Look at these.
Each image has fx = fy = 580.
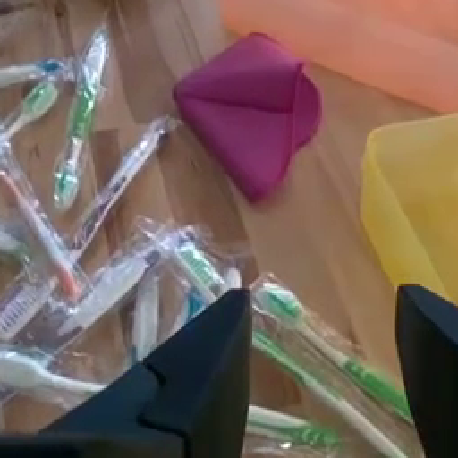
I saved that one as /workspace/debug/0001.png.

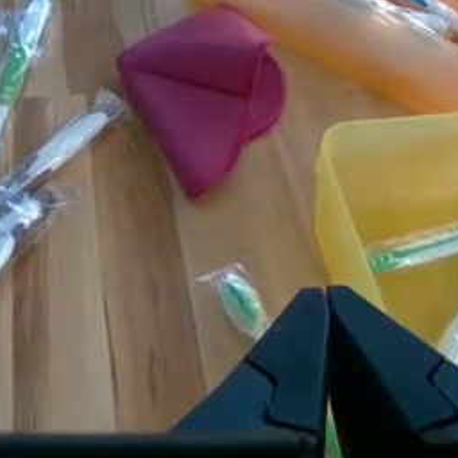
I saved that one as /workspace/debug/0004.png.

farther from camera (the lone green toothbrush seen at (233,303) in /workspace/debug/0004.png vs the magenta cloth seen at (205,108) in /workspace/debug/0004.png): The magenta cloth
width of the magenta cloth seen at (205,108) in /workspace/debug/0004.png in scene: 97 millimeters
